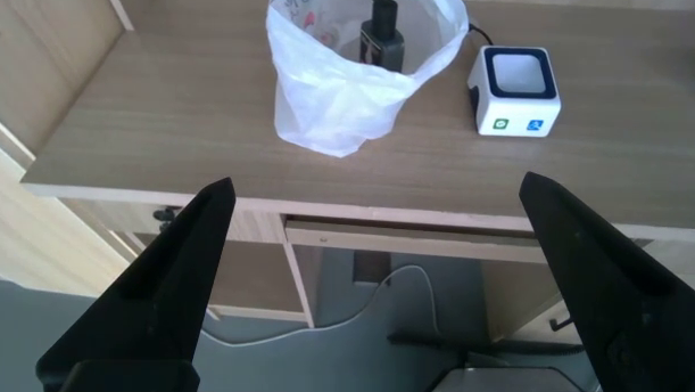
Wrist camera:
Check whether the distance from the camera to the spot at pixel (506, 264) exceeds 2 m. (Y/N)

N.

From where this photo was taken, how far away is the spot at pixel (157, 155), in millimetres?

472 mm.

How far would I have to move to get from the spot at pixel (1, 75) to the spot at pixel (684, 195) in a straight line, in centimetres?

84 cm.

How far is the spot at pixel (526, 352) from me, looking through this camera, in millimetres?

1002 mm.

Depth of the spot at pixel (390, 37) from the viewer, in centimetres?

46 cm.

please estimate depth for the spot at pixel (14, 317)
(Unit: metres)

1.06 m.

